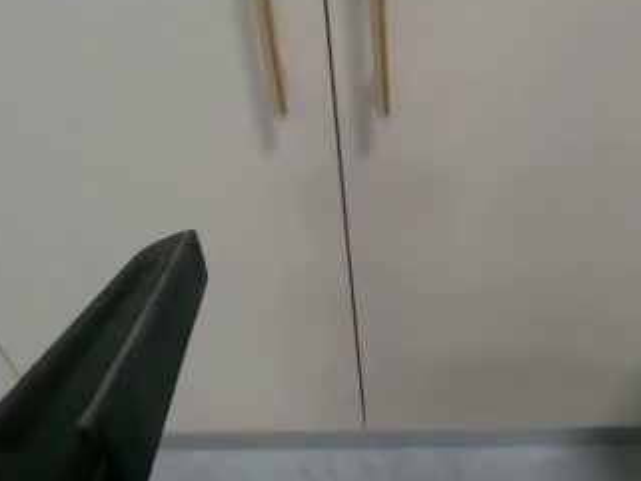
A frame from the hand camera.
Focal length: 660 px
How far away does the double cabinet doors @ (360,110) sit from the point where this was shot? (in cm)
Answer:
52.7
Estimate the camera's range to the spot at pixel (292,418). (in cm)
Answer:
77.7
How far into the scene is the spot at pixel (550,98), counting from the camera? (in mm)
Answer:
506
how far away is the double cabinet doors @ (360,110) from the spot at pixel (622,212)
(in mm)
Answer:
254
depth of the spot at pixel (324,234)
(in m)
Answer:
0.606
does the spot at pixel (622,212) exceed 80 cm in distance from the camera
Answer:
No.
